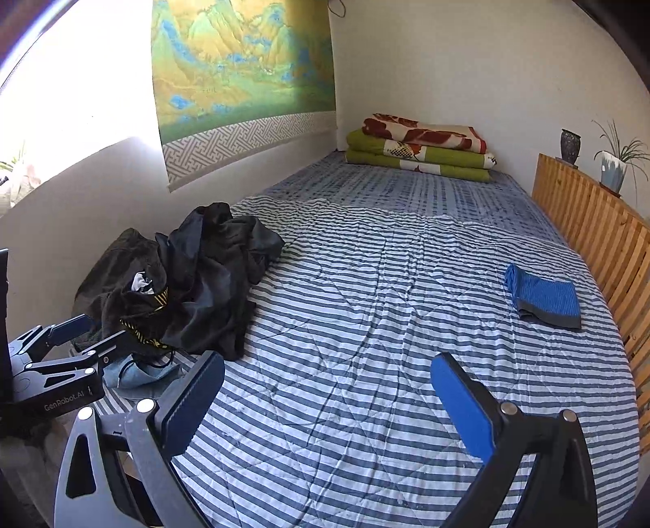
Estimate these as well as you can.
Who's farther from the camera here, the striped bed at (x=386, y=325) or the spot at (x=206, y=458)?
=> The striped bed at (x=386, y=325)
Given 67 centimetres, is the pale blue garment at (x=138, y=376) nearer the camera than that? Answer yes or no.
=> Yes
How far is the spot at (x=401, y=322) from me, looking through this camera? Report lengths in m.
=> 0.432 metres
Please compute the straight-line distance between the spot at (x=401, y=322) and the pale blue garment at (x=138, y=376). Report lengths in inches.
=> 18.7 inches
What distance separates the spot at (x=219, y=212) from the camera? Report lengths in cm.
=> 58.5 centimetres
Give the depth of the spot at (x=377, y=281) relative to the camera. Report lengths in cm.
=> 52.0 centimetres
